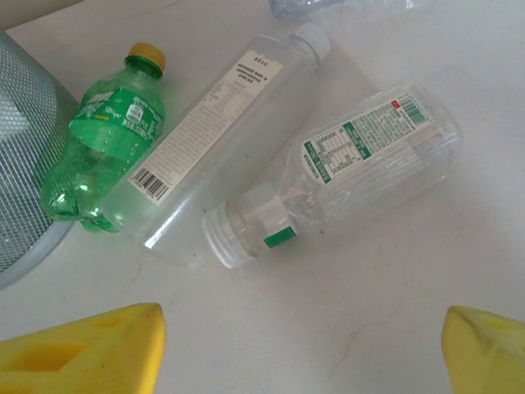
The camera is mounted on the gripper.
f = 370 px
Does the yellow cap at (x=151, y=53) lie within pixel columns 0 to width / 2?
Answer: yes
Relative to the green bottle at (x=116, y=123), is steering to the right a move away from or toward it?
Answer: away from
Which edge of the yellow cap at (x=151, y=53), left or right as the camera sees it, should a person grab to hold it at the end nearest the gripper?
Answer: right
